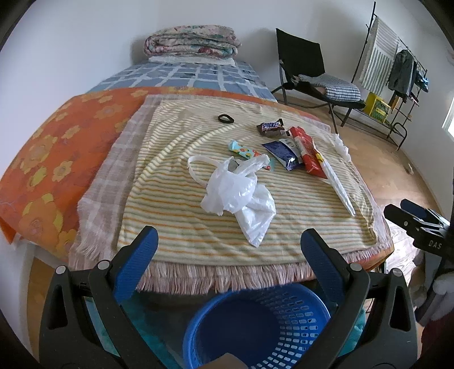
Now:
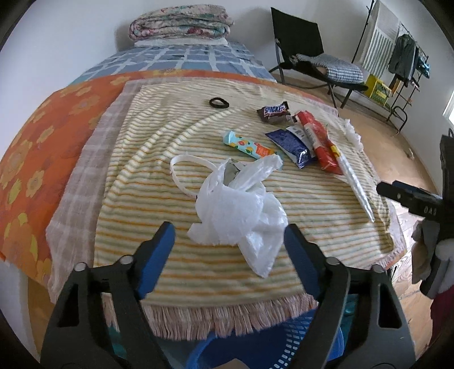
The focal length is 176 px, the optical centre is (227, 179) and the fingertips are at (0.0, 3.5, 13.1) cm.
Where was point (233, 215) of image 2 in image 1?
[233, 189]
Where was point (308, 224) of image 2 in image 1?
[293, 212]
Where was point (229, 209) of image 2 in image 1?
[230, 184]
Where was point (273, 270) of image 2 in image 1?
[263, 242]
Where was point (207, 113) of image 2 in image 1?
[216, 126]
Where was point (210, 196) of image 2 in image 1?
[218, 178]
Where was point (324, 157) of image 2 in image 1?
[309, 162]
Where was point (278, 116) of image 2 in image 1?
[273, 130]
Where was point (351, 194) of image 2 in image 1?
[333, 193]
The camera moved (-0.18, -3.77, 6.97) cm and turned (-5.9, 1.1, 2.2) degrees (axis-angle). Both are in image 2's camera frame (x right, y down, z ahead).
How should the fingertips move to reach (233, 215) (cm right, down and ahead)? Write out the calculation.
Match in image 1: (233, 189)
Lens distortion: small
Without the rotation = (233, 189) rotated by (5.9, -1.1, -2.2) degrees = (230, 171)
Disparity in y = 171 - 215 = -44 px
Pixels from centre = 171 - 179 = -8 px
Depth = (focal length * move down - pixels from centre * move ahead) / disparity = (176 * (-3.77) - (-8) * 6.97) / (-44) = (-663.52 - (-55.76)) / (-44) = -607.76 / (-44) = 13.8 cm
Right of the camera = (x - centre x) * depth / focal length = (233 - 227) * 13.8 / 176 = 0.5 cm
Down from the camera = (y - centre y) * depth / focal length = (215 - 179) * 13.8 / 176 = 2.8 cm
Offset = (right, down, depth) - fingertips = (0.5, 2.8, 13.8) - (0.0, 3.5, 13.1) = (0.5, -0.7, 0.7) cm
Between the fingers? maybe
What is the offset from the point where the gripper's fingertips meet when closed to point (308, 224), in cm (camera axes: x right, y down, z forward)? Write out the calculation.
Match in image 1: (293, 212)
Lens distortion: too large to triangulate
Depth: about 20.6 cm
Right of the camera: about 10.5 cm
Down from the camera: about 6.0 cm
Offset = (right, down, depth) - fingertips = (10.5, 6.0, 20.6) - (0.0, 3.5, 13.1) = (10.5, 2.5, 7.5) cm
Between the fingers? no
